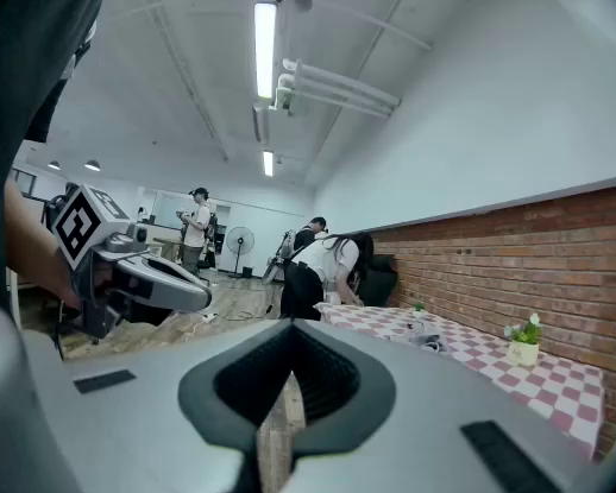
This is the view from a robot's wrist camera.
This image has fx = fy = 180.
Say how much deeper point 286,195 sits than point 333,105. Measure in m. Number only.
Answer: 2.88
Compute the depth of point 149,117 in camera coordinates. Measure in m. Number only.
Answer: 2.49
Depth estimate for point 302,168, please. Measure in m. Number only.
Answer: 4.41
